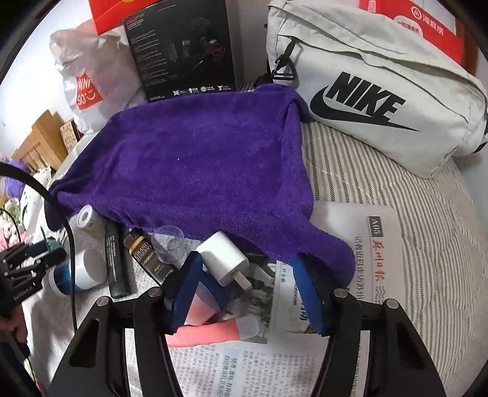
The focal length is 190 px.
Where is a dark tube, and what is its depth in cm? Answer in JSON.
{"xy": [114, 263], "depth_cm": 13.5}
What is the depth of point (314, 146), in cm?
21.3
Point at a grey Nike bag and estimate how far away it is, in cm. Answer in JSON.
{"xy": [381, 101], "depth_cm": 14.5}
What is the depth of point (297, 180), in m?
0.137
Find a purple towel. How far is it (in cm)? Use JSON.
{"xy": [189, 171], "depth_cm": 19.7}
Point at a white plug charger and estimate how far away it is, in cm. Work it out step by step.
Pixel: (224, 258)
Edges: (205, 240), (249, 289)
Size in pixels = √((249 − 205)² + (289 − 240)²) = 66 px
Actual size ≈ 4.4 cm
Distance from the camera = focal length × actual size ÷ size in pixels = 190 × 4.4 ÷ 66 = 12.7 cm
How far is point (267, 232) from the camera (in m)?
0.119
